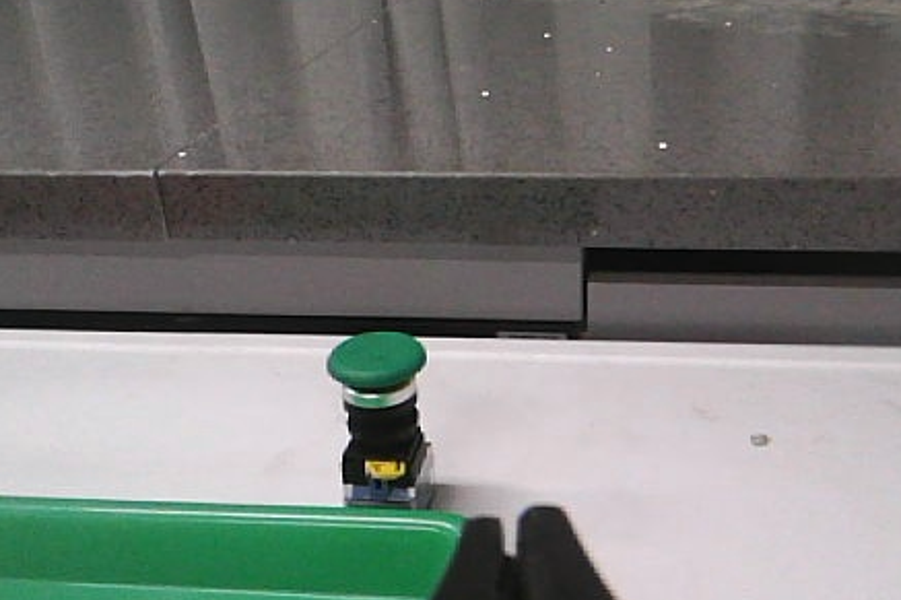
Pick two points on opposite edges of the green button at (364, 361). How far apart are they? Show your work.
Physical size ≈ 3.7 cm
Endpoints: (328, 361), (425, 361)
Apparent size = 425 - 328 = 97 px
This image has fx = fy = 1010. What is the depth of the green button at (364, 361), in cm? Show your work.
Depth = focal length * physical size / apparent size = 1010 * 3.7 / 97 = 38.5 cm
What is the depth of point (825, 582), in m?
0.381
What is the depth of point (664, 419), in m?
0.485
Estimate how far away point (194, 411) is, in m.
0.507
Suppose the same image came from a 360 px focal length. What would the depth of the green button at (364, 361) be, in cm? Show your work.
Depth = focal length * physical size / apparent size = 360 * 3.7 / 97 = 13.7 cm
